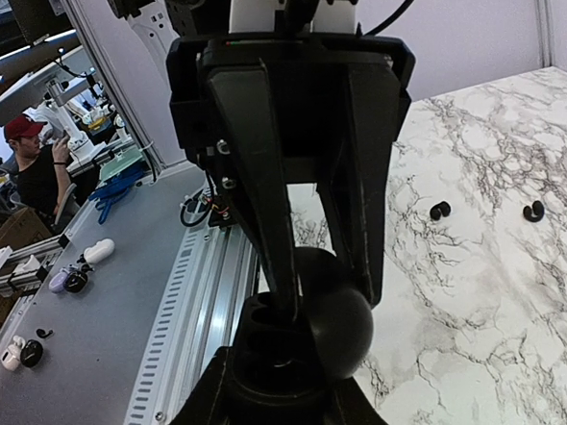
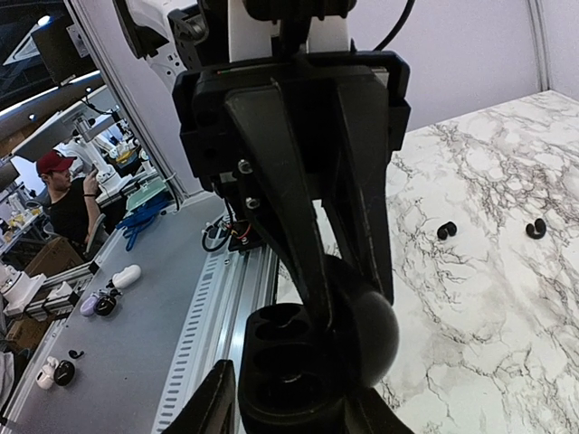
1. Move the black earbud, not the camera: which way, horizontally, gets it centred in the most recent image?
Left.
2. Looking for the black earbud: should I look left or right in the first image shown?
Right.
